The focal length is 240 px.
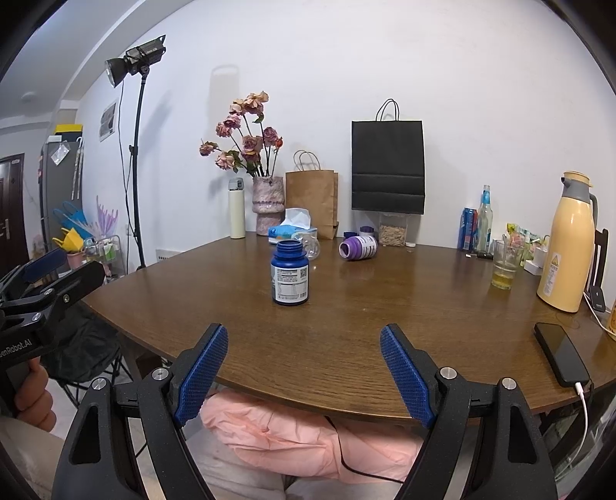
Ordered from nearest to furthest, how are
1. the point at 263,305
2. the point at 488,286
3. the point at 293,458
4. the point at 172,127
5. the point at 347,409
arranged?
the point at 347,409
the point at 293,458
the point at 263,305
the point at 488,286
the point at 172,127

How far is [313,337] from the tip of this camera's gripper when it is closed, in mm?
179

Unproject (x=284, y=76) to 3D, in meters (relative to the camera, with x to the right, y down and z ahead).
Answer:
(-0.089, -0.816, 0.810)

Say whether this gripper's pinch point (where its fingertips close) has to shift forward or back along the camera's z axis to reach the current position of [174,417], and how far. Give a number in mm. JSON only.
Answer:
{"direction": "back", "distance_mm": 76}

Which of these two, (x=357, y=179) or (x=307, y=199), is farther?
(x=307, y=199)

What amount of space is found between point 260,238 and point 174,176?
732mm

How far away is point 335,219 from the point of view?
89.7 cm

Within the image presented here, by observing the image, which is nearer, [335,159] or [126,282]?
[126,282]

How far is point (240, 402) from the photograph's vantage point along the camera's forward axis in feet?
0.866

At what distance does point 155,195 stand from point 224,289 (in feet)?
3.911

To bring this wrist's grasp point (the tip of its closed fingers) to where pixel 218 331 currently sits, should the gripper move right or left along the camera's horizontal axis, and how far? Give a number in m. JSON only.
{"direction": "left", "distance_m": 0.040}

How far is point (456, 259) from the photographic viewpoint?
2.140 feet

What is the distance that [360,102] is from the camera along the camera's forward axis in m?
0.762

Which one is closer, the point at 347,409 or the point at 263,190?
the point at 347,409

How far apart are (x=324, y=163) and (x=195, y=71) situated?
0.985 m

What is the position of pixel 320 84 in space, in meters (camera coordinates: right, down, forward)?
(0.065, -0.732, 0.781)

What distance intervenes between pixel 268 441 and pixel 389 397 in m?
0.157

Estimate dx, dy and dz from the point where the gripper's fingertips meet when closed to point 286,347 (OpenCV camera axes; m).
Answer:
(-0.024, 0.070, 0.147)

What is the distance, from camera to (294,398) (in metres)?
0.195

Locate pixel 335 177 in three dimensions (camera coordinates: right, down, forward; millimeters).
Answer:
(120, -323, 869)

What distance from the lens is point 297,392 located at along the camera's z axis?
0.667 ft

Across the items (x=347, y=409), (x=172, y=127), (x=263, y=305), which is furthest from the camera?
(x=172, y=127)

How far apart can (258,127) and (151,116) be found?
0.886m

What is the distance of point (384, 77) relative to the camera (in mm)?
695

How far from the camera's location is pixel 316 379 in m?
0.222

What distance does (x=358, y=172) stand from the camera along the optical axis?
0.755 metres

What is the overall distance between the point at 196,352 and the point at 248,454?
257mm
